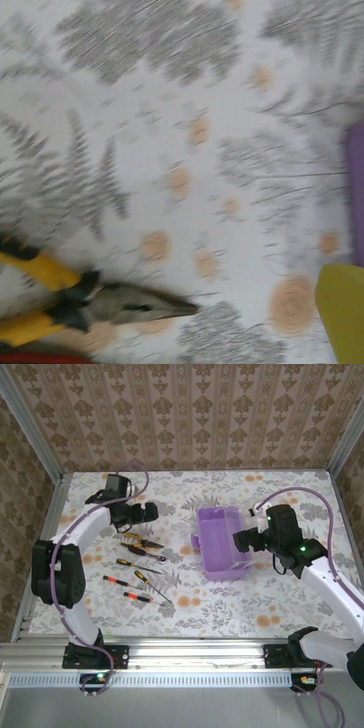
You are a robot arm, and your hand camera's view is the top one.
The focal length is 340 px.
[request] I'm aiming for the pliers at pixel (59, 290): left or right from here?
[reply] Left.
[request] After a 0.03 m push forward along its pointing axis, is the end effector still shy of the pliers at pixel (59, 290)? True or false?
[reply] True.
